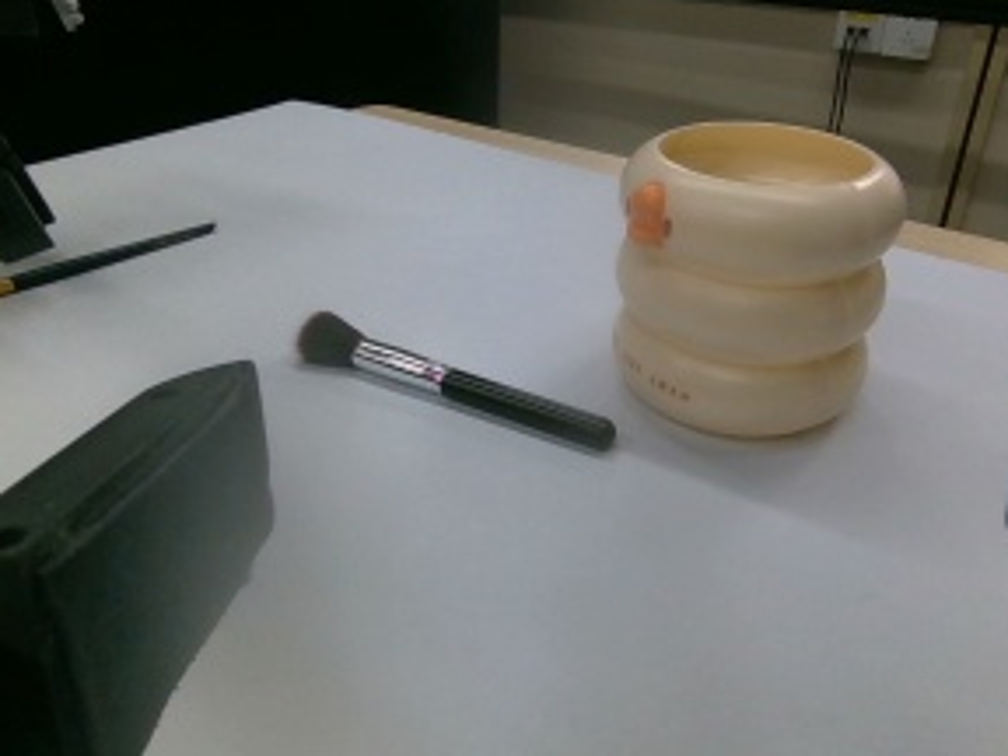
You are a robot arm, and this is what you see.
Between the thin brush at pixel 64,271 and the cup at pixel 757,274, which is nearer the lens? the cup
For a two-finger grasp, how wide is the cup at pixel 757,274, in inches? about 3.7 in
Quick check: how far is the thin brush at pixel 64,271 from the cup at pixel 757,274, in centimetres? about 36.0 cm
